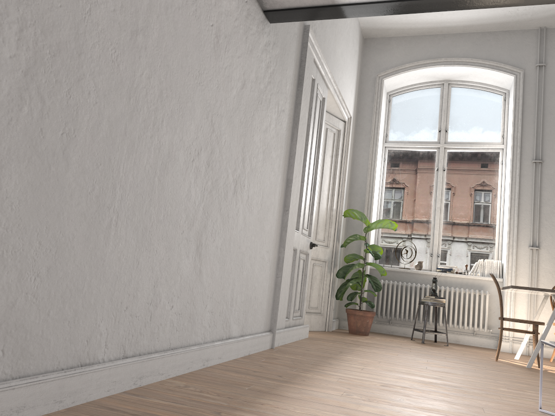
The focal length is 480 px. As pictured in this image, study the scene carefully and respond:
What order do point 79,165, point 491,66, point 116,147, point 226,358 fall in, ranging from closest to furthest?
1. point 79,165
2. point 116,147
3. point 226,358
4. point 491,66

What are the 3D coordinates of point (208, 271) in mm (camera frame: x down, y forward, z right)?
(358, 2893, -416)

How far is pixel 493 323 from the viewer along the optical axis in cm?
648

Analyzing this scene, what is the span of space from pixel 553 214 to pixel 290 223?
3914 millimetres

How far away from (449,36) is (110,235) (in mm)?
6571

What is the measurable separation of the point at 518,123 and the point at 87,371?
6433mm

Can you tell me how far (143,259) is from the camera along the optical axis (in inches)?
88.6

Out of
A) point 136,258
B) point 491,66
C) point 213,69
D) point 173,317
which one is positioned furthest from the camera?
point 491,66

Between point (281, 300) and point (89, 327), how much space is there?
2514 mm

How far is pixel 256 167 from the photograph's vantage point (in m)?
3.53

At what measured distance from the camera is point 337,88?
18.9 feet

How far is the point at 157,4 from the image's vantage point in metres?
2.23

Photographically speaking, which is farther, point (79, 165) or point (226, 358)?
point (226, 358)

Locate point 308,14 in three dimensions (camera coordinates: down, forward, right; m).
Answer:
(-1.41, 3.41, 0.22)

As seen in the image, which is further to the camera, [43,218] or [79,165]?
[79,165]

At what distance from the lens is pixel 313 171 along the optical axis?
5.23 m

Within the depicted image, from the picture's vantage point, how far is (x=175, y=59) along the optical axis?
2.40m

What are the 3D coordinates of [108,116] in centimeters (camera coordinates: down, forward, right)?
(-39, 196, -69)

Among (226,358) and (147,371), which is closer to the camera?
(147,371)

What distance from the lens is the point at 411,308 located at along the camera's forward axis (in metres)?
6.67

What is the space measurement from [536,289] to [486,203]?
2541 mm

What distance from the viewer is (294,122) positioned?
4.32m

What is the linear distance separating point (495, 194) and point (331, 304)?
293 centimetres
